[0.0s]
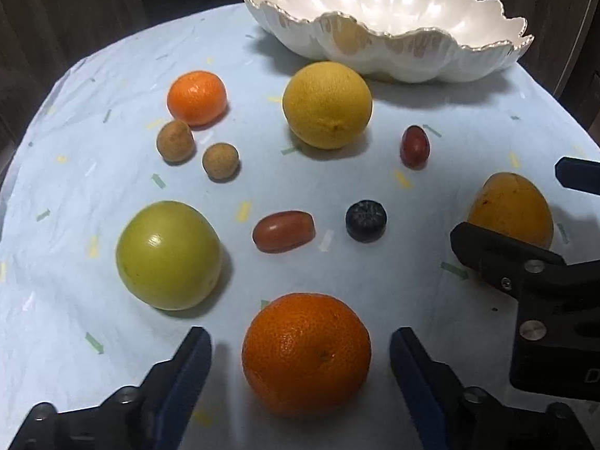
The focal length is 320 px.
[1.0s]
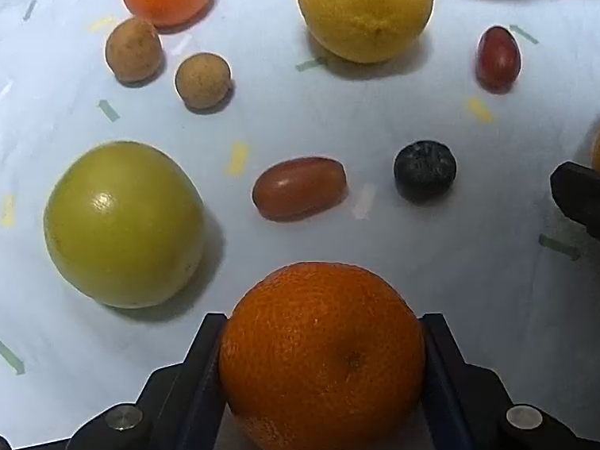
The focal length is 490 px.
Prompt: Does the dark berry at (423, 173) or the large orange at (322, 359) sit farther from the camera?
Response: The dark berry.

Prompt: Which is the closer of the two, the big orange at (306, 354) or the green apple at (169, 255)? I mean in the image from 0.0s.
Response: The big orange.

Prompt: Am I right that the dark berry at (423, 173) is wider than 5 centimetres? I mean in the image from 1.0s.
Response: No.

